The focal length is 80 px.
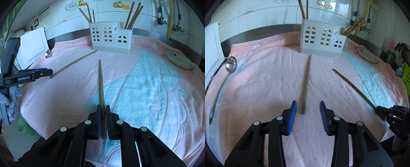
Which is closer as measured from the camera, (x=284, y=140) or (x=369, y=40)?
(x=284, y=140)

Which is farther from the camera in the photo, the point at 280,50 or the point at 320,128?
the point at 280,50

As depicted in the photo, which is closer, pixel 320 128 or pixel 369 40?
pixel 320 128

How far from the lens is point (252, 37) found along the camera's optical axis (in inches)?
10.87

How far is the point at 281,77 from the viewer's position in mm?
194

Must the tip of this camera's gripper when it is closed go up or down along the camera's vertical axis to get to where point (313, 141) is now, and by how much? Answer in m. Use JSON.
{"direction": "down", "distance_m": 0.059}

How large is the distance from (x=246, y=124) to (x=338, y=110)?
184 mm

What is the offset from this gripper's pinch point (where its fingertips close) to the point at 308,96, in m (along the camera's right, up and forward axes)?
(0.000, 0.008, 0.034)

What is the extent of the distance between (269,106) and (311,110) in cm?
8.2

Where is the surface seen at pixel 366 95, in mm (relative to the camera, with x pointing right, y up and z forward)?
(169, -37, 183)

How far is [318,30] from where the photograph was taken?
0.242 m

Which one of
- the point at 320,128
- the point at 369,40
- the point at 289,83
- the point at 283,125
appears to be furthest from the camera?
the point at 369,40

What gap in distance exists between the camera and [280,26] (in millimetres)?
297

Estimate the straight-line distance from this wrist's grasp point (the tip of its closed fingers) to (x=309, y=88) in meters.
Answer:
0.053

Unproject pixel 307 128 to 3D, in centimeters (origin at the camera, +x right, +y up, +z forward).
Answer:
(-0.2, -7.5, 11.6)

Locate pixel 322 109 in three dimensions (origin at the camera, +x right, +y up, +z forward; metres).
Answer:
(0.019, -0.035, 0.102)

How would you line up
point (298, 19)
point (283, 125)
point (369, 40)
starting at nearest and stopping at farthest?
point (283, 125)
point (298, 19)
point (369, 40)

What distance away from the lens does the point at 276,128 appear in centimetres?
6.0

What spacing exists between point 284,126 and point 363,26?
2.339 feet

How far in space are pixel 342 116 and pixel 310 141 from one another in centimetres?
7.9

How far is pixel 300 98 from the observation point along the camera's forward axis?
157mm

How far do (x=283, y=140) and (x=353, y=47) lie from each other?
0.622 meters

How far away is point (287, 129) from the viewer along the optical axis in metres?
0.065

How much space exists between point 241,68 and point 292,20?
1.070 ft

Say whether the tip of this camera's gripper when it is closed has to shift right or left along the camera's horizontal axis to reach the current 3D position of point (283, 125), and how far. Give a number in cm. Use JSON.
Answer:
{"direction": "left", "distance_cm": 2.5}

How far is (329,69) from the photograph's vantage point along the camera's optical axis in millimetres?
245

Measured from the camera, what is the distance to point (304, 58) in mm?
275
